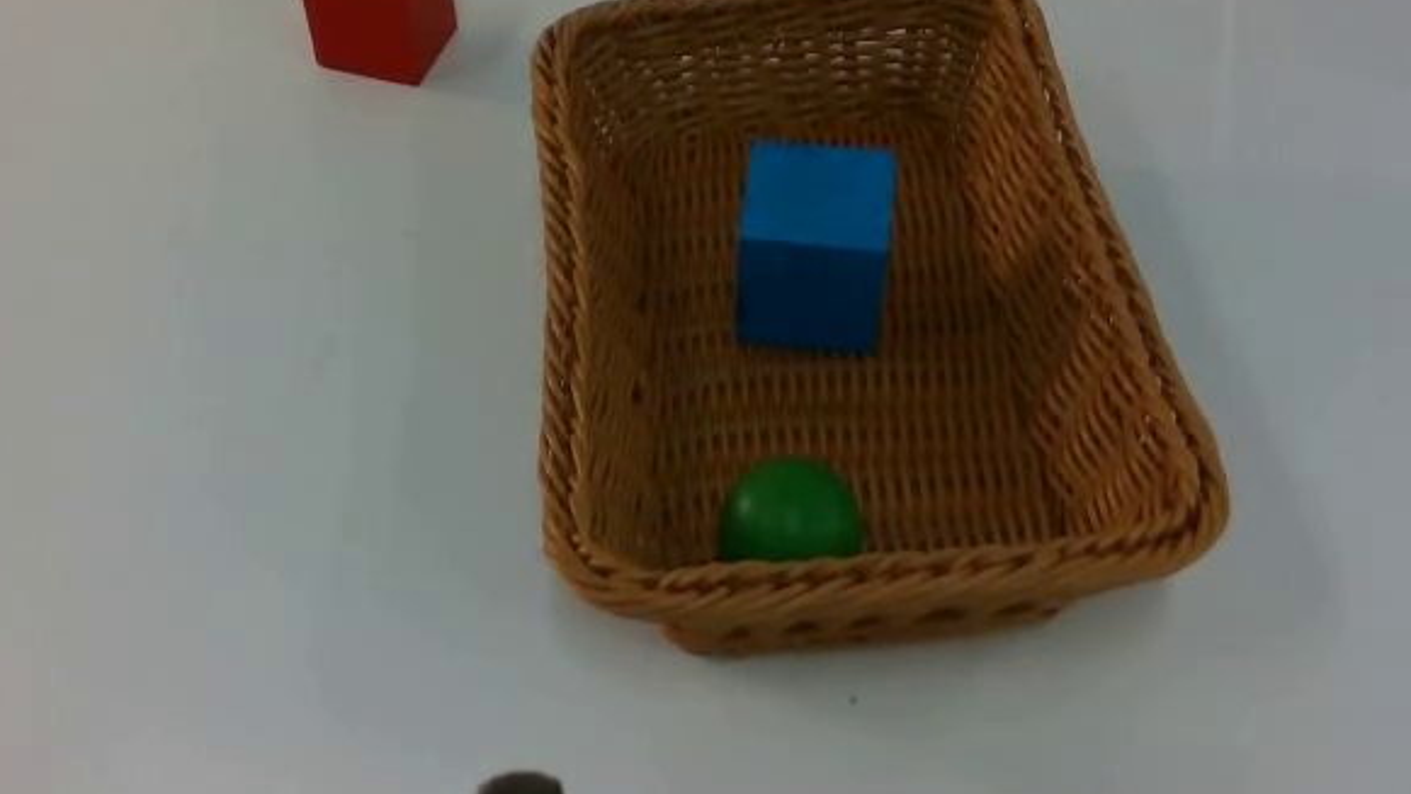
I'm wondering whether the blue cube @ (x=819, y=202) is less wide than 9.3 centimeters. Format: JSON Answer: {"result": true}
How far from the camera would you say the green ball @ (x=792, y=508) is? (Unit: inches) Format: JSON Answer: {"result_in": 17.1}
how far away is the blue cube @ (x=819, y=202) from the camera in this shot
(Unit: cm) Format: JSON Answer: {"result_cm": 49.6}
